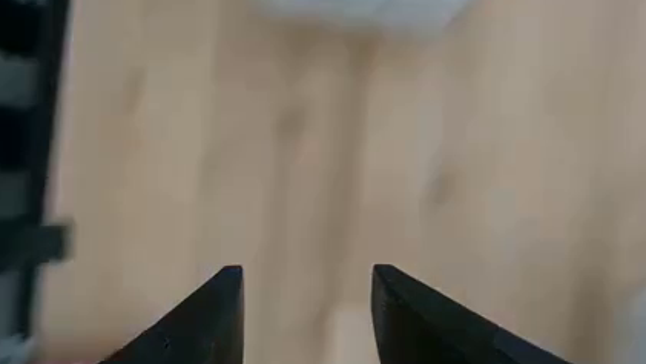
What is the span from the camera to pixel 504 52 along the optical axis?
0.29 meters

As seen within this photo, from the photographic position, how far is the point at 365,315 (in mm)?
288

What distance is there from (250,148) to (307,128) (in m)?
0.04

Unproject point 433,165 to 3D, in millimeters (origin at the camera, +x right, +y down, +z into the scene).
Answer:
(61, -9, 292)

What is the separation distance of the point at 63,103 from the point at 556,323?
1.061 feet

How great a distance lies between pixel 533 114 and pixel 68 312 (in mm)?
303

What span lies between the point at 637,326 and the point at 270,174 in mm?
214

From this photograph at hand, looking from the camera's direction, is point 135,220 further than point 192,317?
Yes

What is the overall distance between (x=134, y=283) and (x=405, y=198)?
0.567 ft

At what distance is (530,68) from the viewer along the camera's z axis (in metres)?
0.29

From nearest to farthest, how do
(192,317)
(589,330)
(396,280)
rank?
(192,317)
(396,280)
(589,330)

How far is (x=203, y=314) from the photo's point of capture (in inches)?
3.06

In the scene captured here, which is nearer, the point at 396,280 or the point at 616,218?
the point at 396,280

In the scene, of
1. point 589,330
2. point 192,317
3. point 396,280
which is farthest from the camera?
point 589,330

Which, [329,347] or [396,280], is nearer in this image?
[396,280]

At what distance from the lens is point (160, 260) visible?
298 mm

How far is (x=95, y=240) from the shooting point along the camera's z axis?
301 millimetres

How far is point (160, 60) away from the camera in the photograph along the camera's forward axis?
30.7 centimetres

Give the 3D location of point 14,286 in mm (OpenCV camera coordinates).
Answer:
(-202, 68, 301)

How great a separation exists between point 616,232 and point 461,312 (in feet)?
0.79

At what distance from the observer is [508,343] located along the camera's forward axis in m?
0.07

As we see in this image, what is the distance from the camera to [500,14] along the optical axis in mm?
295

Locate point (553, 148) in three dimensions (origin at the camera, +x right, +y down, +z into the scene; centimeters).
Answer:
(12.5, -1.8, 28.9)
